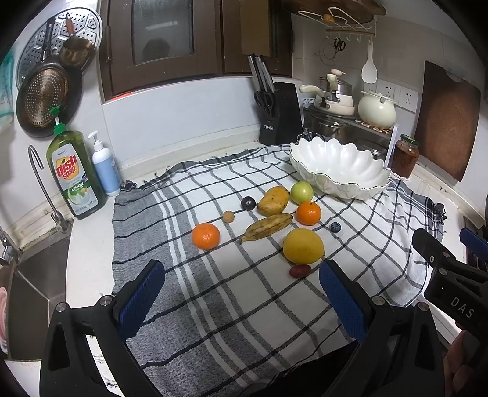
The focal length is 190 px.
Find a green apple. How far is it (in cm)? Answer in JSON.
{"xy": [302, 192], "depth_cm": 36.1}
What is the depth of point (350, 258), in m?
0.271
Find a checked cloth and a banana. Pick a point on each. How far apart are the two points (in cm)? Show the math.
Checked cloth: at (229, 321), depth ≈ 20.8 cm
Banana: at (270, 225), depth ≈ 31.0 cm
Offset across the image ≈ 13.2 cm
Depth offset = 31.0 − 20.8 = 10.2 cm
Total distance = √(offset across the image² + depth offset²) = √(13.2² + 10.2²) = 16.7 cm
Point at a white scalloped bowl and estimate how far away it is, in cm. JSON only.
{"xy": [343, 171], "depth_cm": 49.3}
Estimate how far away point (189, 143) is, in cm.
56.2
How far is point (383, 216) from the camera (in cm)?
34.3
